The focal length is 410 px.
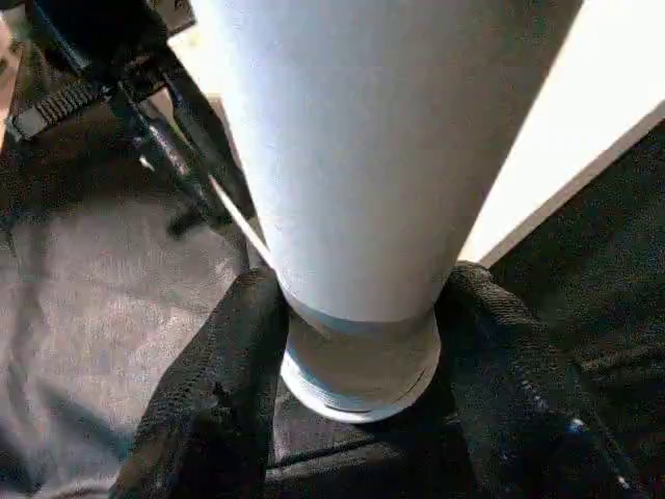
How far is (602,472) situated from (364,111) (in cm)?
5.7

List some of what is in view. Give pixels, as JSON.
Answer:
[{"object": "tube", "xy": [353, 187]}]

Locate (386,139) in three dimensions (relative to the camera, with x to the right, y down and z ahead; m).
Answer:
(0.006, -0.014, 0.049)

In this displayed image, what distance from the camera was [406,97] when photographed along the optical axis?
0.146 feet

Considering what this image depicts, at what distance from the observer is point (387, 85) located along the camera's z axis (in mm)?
43

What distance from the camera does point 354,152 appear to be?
50mm

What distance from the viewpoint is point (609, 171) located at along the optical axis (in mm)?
184

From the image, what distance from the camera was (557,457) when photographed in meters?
0.06

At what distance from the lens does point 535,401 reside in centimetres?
6.4

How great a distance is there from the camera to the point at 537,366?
6.9 cm

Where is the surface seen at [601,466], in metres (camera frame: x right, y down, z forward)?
(0.036, 0.029, 0.055)

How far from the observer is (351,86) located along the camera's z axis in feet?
0.14
